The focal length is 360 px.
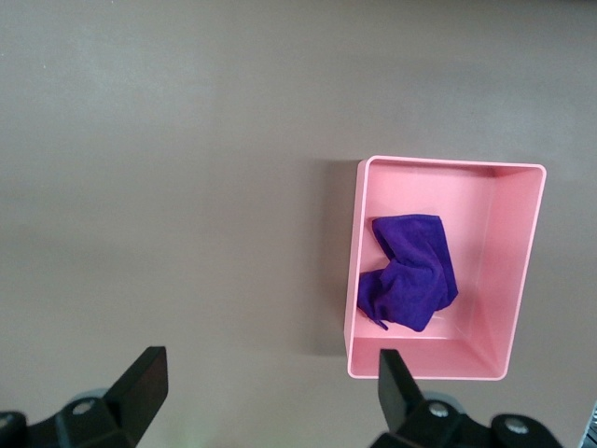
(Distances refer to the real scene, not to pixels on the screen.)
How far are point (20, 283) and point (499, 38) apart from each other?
2.746 feet

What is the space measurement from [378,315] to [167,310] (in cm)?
34.8

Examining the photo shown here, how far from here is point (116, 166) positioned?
21.47 inches

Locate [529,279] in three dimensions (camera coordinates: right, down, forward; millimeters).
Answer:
(391, 92, 613)

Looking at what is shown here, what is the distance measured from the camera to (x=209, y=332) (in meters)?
0.612

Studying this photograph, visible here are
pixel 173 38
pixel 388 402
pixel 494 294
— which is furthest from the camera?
pixel 494 294

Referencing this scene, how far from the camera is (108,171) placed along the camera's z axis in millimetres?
546

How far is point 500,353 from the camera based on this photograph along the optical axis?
549mm

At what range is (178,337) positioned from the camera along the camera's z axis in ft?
2.006

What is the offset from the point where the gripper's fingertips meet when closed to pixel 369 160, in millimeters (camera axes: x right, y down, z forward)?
(98, -143, 294)

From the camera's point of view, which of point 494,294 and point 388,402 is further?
point 494,294

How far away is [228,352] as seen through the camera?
621 mm

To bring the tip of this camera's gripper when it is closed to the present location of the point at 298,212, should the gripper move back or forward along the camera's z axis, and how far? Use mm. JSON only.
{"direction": "forward", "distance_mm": 408}

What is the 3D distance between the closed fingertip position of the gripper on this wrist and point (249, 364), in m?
0.505

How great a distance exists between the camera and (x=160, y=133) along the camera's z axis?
538mm

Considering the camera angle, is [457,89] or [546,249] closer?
[457,89]

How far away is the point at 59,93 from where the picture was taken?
52.1 cm

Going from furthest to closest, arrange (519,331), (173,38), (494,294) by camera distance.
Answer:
(519,331) > (494,294) > (173,38)

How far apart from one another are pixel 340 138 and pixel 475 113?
0.688ft

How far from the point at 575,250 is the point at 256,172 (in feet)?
1.795

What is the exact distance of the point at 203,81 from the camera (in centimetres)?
52.5

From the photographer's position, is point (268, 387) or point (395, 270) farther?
point (268, 387)

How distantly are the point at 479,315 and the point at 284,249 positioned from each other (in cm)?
34.9

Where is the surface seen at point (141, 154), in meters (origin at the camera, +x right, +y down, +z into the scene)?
(-0.241, -0.107, 0.543)

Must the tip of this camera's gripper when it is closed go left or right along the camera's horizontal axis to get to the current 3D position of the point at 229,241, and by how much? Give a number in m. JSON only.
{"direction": "left", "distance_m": 0.104}

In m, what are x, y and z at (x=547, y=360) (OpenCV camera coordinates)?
(0.446, 0.245, 0.648)

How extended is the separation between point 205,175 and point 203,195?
3.0 centimetres
